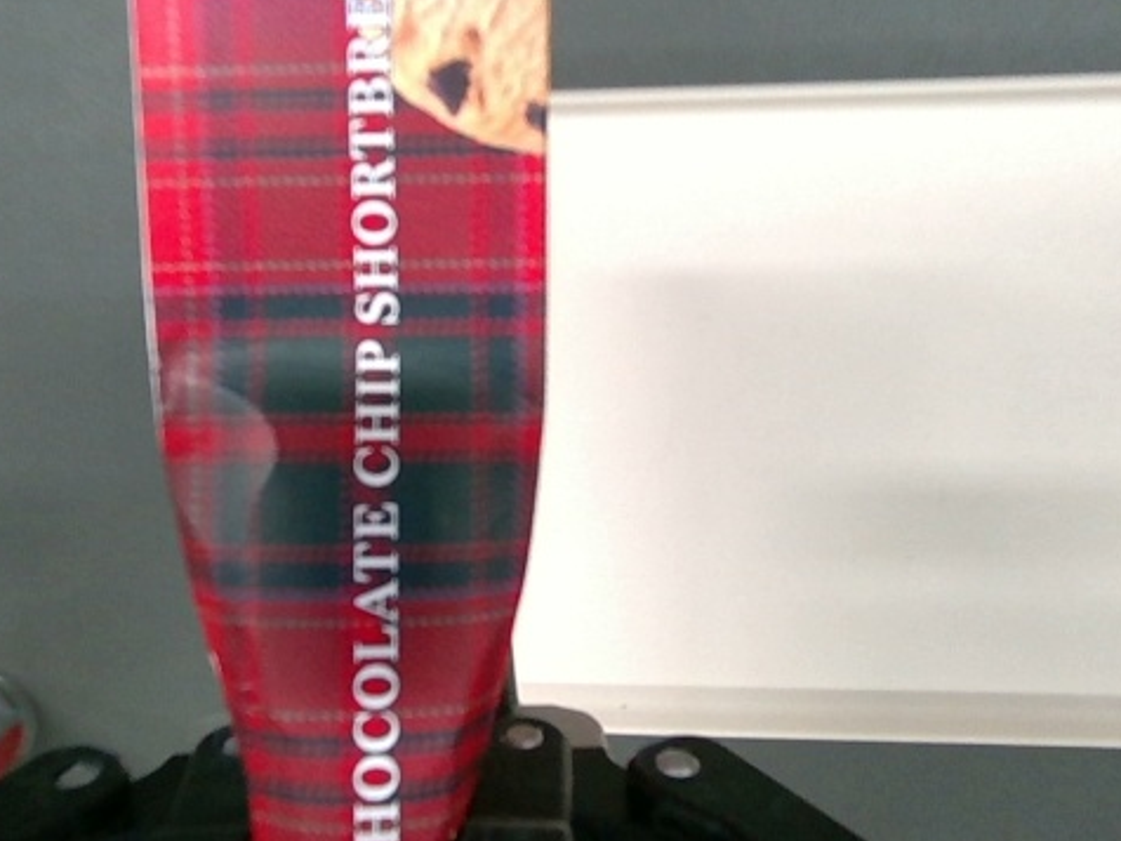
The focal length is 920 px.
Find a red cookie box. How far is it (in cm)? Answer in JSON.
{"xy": [352, 378], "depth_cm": 9.3}
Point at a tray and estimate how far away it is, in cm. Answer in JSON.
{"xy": [879, 422], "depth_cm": 38.1}
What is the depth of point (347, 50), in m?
0.088
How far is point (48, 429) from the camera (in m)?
0.415
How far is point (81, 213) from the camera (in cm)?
39.7
